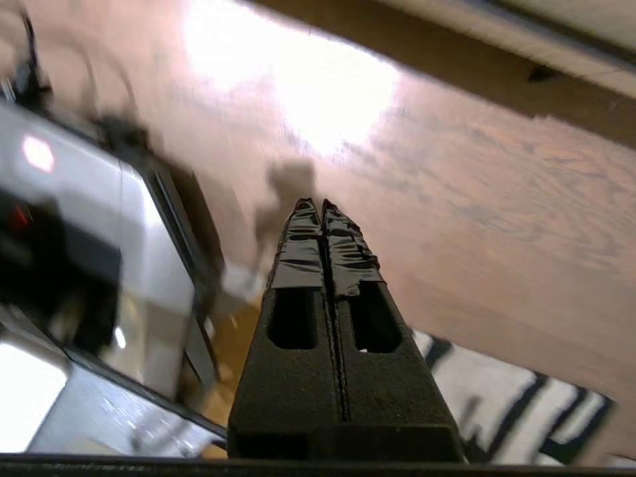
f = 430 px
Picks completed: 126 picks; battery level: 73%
Does the spot at (515, 199) appear closer to the camera than the surface at (93, 256) in this picture? Return a boolean.
Answer: false
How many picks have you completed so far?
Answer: 126 picks
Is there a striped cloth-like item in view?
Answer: Yes, a white item with dark stripes is at the lower right.
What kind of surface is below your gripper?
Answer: It is a brown wood-grain surface with a bright reflection on it.
distance from camera to the surface at (380, 123)? Tell me briefly.
Answer: 69.8 centimetres or so.
Depth to the surface at (462, 304), please. Tell me briefly.
Answer: About 77.7 centimetres from the camera.
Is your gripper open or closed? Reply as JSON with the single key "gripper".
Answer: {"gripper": "closed"}
How far is the surface at (501, 237) away from the spot at (515, 199)? Tell me briefly.
Answer: Straight line: 6.6 centimetres.
